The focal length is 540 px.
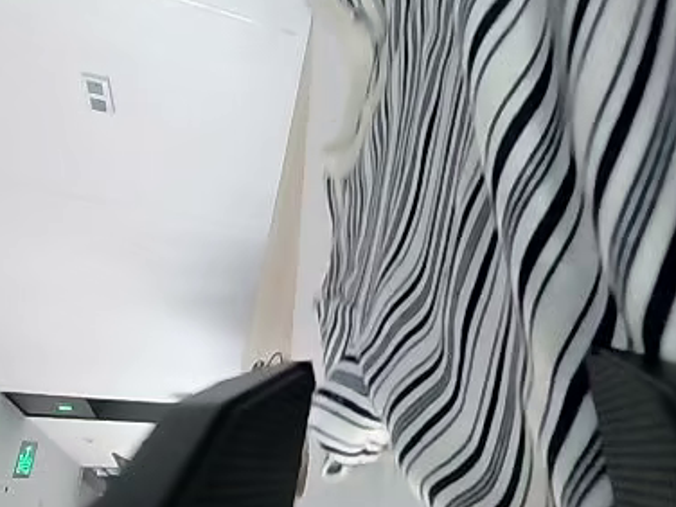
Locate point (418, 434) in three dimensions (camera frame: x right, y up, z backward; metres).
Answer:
(0.028, -0.064, -0.184)

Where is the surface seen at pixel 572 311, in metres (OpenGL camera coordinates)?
(0.050, -0.012, -0.111)

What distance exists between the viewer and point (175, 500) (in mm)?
59

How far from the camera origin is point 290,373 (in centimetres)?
9.0

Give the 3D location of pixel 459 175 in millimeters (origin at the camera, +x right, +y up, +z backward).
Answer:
(41, 26, -188)

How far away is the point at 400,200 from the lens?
9.75 inches

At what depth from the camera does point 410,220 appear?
0.232 metres

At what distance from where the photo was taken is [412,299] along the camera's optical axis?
215 millimetres

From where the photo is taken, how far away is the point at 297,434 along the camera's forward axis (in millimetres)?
88

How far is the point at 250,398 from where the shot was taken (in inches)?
2.93

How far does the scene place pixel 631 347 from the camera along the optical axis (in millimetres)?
91

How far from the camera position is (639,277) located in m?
0.093
